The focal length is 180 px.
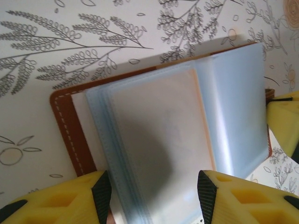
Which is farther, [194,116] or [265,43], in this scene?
[265,43]

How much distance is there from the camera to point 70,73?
0.089 m

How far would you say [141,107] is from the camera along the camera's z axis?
9.4 centimetres

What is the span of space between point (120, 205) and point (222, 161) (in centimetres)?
7.3

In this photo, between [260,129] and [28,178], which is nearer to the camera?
[28,178]

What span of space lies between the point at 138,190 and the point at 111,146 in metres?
0.028

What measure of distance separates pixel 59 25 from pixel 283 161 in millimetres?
227

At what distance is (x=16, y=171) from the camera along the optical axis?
81 mm

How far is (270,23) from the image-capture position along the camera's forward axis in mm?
162

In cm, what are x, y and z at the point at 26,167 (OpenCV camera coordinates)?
(-5.7, 2.6, 8.3)

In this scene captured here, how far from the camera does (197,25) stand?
12.4 centimetres

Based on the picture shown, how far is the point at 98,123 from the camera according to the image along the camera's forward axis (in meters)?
0.090

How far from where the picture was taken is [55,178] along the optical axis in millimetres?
89

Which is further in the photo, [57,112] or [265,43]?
[265,43]

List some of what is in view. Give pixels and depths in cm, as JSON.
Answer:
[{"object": "pale orange-tan plastic card", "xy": [161, 140], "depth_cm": 10.0}]

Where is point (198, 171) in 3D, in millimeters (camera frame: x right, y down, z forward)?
(30, 38, 115)

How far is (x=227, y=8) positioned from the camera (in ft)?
0.446

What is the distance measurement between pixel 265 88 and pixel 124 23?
13.9cm
